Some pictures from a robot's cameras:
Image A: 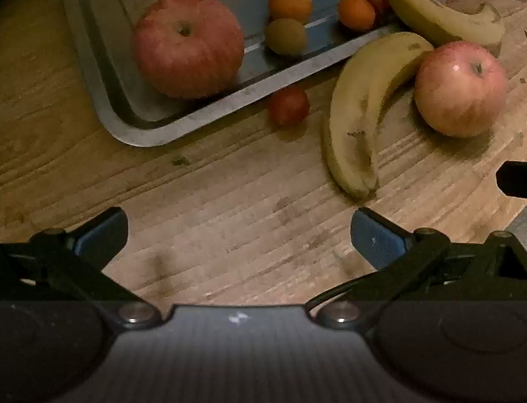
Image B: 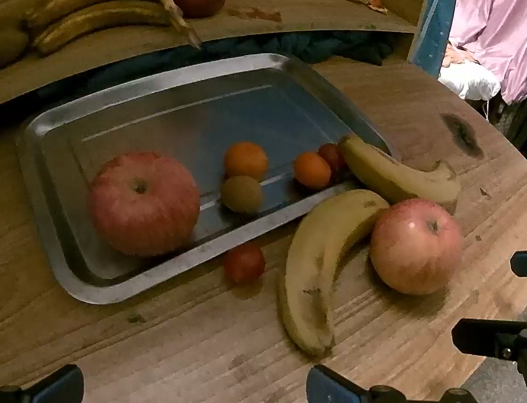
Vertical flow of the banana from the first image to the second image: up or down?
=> down
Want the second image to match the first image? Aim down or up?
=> down
